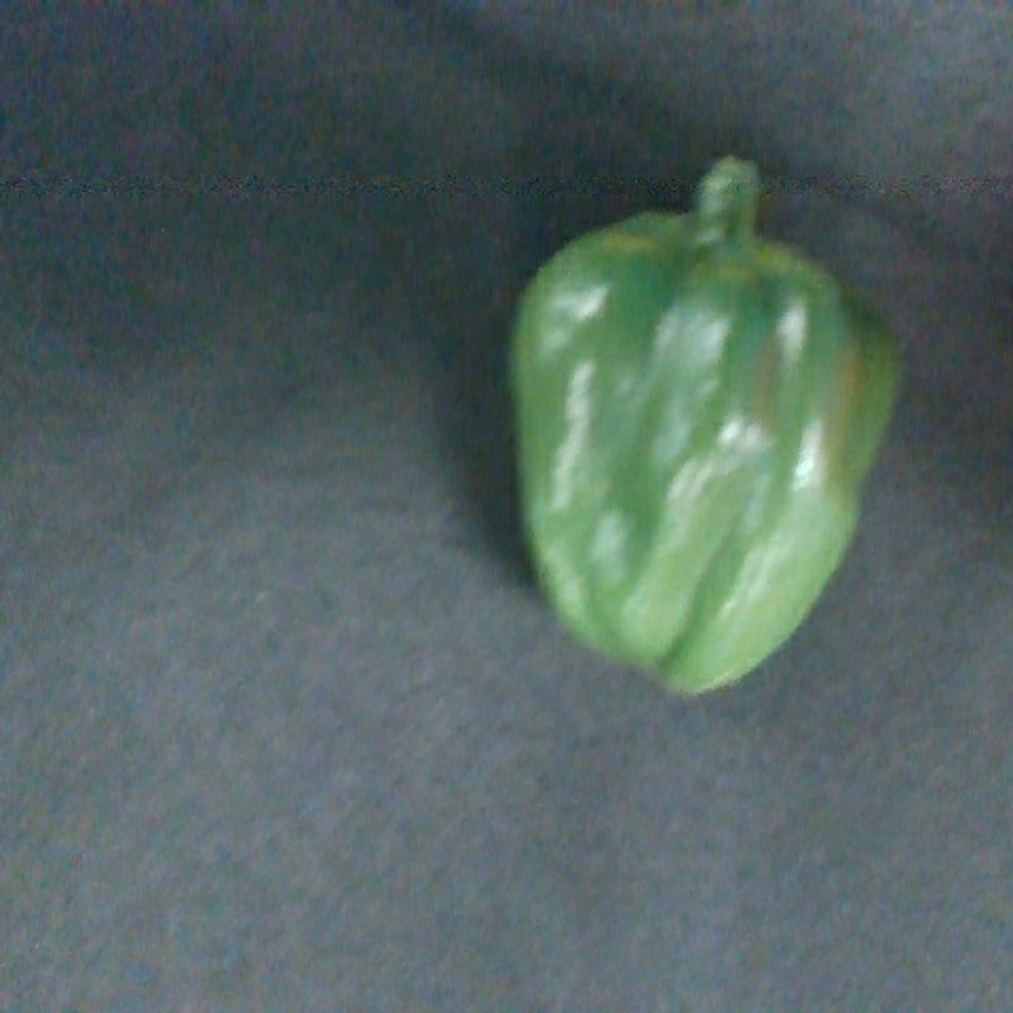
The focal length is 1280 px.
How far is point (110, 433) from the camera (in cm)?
19.1
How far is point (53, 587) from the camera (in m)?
0.19
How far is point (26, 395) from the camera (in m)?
0.19
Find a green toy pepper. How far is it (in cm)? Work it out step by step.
Pixel: (705, 380)
Opposite edges: (550, 262), (819, 590)
Span in the image = sqrt((819 - 550)^2 + (590 - 262)^2) = 424 px
Real span: about 5.2 cm
Distance from the camera = focal length * real span / span in the image = 1280 * 5.2 / 424 = 15.7 cm
